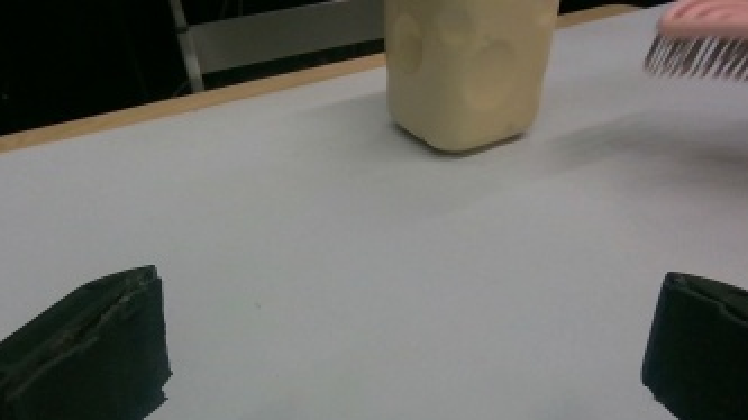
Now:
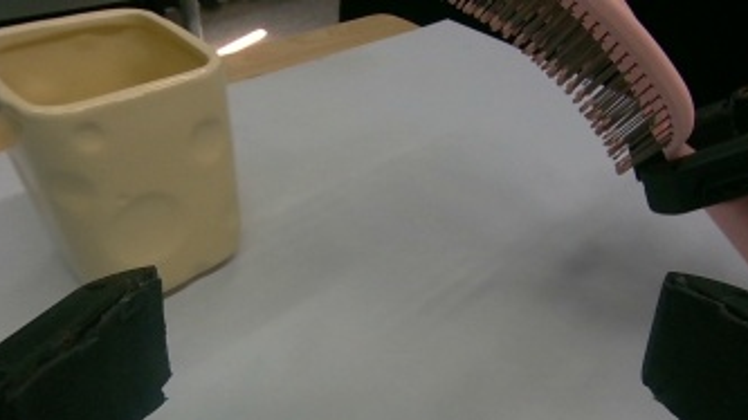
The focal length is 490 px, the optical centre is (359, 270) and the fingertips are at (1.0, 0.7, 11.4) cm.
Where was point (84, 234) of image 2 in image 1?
[449, 71]
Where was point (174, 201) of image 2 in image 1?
[512, 53]
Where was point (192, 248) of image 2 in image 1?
[509, 107]
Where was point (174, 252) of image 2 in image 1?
[498, 107]
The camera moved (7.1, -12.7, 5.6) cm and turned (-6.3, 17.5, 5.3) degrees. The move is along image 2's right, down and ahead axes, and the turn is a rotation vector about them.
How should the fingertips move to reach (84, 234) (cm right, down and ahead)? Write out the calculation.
Match in image 1: (449, 71)
Lens distortion: small
With the camera's turn undone = (449, 71) rotated by (6.3, -17.5, -5.3) degrees = (276, 5)
Disparity in y = 5 - 234 = -229 px
Pixels from centre = 5 - 270 = -265 px
Depth = (focal length × move down - pixels from centre × move ahead) / disparity = (490 × (-12.7) - (-265) × 5.6) / (-229) = (-6223 - (-1484)) / (-229) = -4739 / (-229) = 20.7 cm
Right of the camera = (x - centre x) × depth / focal length = (84 - 359) × 20.7 / 490 = -11.6 cm
Down from the camera = (y - centre y) × depth / focal length = (234 - 270) × 20.7 / 490 = -1.5 cm
Offset = (right, down, depth) - fingertips = (-11.6, -1.5, 20.7) - (1.0, 0.7, 11.4) = (-12.6, -2.2, 9.3) cm
Between the fingers? no
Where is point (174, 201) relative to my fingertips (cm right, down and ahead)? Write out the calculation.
Match in image 1: (512, 53)
Lens distortion: small
With the camera's turn undone = (512, 53) rotated by (6.3, -17.5, -5.3) degrees = (339, -11)
Disparity in y = -11 - 201 = -212 px
Pixels from centre = -11 - 270 = -281 px
Depth = (focal length × move down - pixels from centre × move ahead) / disparity = (490 × (-12.7) - (-281) × 5.6) / (-212) = (-6223 - (-1573.6)) / (-212) = -4649.4 / (-212) = 21.9 cm
Right of the camera = (x - centre x) × depth / focal length = (174 - 359) × 21.9 / 490 = -8.3 cm
Down from the camera = (y - centre y) × depth / focal length = (201 - 270) × 21.9 / 490 = -3.1 cm
Offset = (right, down, depth) - fingertips = (-8.3, -3.1, 21.9) - (1.0, 0.7, 11.4) = (-9.3, -3.8, 10.5) cm
Between the fingers? no
